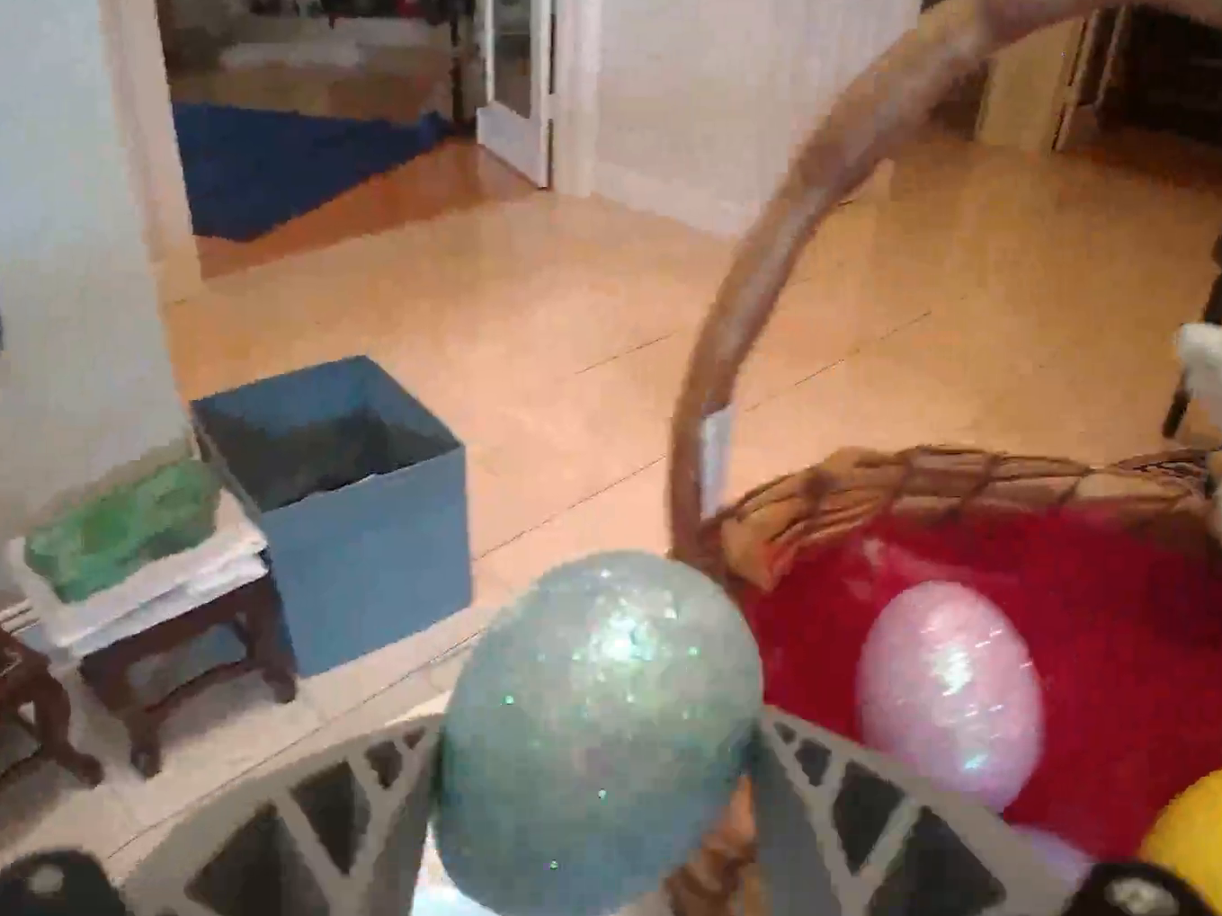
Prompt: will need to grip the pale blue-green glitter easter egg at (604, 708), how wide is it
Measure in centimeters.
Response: 3.9

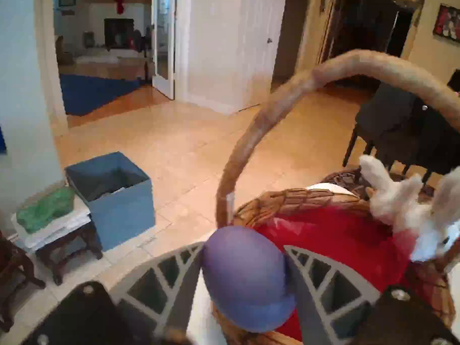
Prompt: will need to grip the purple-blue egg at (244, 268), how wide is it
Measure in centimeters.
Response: 3.9

